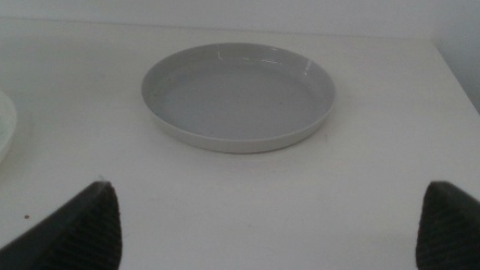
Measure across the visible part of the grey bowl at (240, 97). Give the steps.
Actual size ~ 17.6 cm
Opposite edges: (143, 98), (333, 98)
Apparent size = 333 - 143 = 190 px
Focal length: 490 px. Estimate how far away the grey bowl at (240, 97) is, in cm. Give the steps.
Distance = focal length * actual size / apparent size = 490 * 17.6 / 190 = 45.4 cm
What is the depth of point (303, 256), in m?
0.32
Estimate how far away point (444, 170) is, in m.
0.40
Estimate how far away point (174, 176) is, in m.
0.38
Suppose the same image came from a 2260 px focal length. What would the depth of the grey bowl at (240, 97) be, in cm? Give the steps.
Distance = focal length * actual size / apparent size = 2260 * 17.6 / 190 = 209.3 cm
